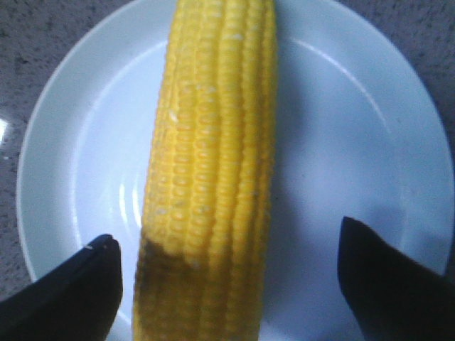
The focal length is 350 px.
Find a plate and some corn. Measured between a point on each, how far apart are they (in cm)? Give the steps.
Plate: at (362, 149), depth ≈ 15.1 cm
Corn: at (197, 287), depth ≈ 11.2 cm
Gap in the image plane ≈ 8.1 cm
Depth gap = 15.1 - 11.2 = 3.9 cm
Total distance = √(gap in the image plane² + depth gap²) = √(8.1² + 3.9²) = 9.0 cm
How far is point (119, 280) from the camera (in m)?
0.115
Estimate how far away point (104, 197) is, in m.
0.172
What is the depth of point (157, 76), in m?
0.170
